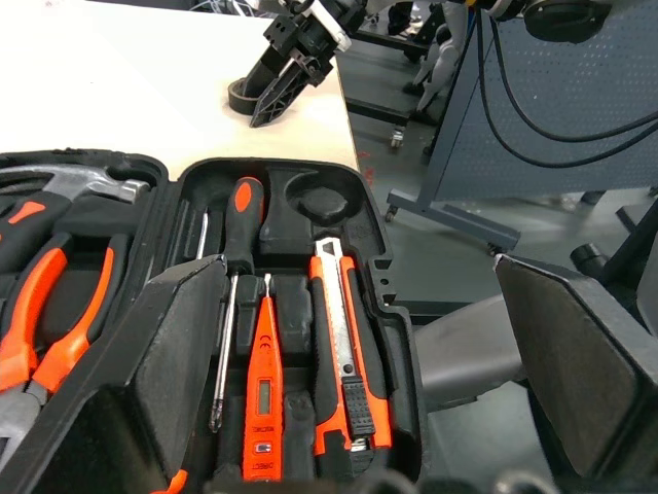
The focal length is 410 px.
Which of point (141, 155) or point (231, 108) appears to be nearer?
point (141, 155)

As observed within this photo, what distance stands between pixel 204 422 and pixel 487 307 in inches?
13.56

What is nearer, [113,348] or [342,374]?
[113,348]

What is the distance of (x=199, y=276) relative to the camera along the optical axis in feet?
0.279

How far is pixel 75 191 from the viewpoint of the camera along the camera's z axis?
278mm

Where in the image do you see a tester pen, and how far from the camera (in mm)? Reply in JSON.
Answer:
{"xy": [259, 406], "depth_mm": 195}

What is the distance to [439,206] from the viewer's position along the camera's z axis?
56.84 inches

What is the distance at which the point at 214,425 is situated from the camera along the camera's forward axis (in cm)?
19.3

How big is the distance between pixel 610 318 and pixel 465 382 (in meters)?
0.411

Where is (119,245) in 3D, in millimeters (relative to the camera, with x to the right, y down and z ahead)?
(-127, -2, 246)

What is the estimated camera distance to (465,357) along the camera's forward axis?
0.438 meters

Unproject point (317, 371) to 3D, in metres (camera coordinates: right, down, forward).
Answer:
(-0.006, 0.066, 0.218)

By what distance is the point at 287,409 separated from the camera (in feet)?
0.658

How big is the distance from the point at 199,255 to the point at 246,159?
96 millimetres

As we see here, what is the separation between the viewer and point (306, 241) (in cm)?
27.5

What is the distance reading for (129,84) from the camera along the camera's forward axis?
0.436 m

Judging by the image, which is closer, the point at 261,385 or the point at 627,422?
the point at 627,422
